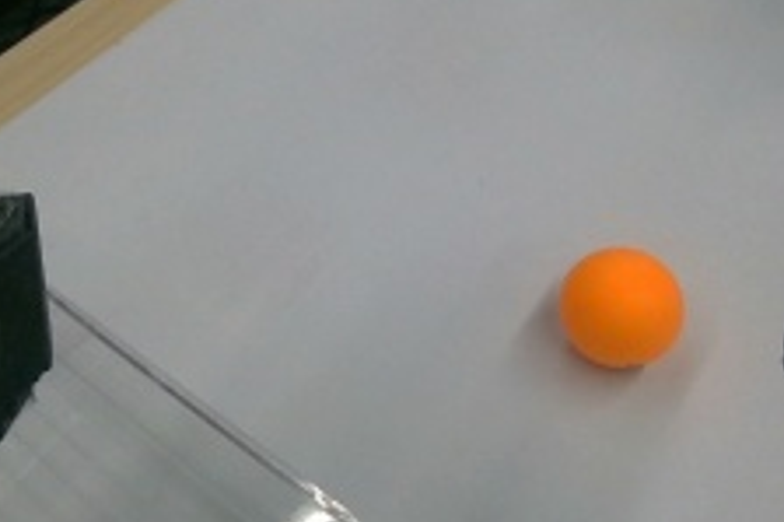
Operator: need width of the ball
A: 40 millimetres
B: 114 millimetres
C: 68 millimetres
D: 24 millimetres
Robot: A: 40 millimetres
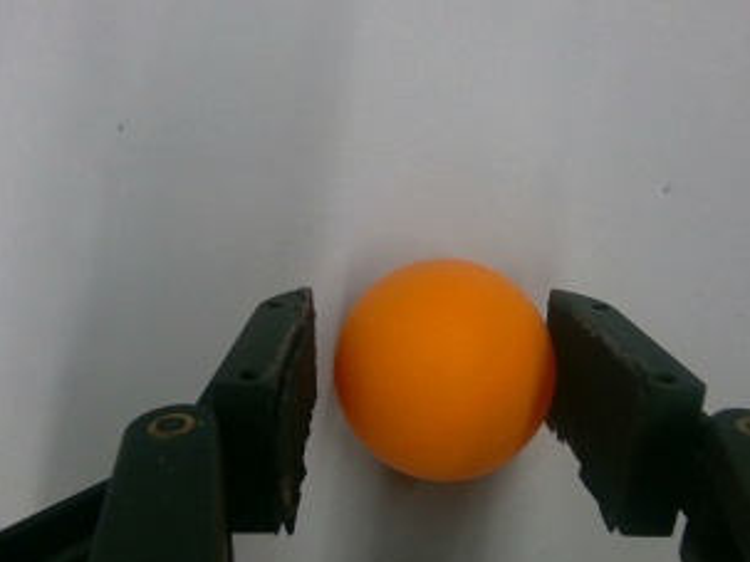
Operator: need width of the orange ball
A: 34 millimetres
B: 17 millimetres
Robot: A: 34 millimetres
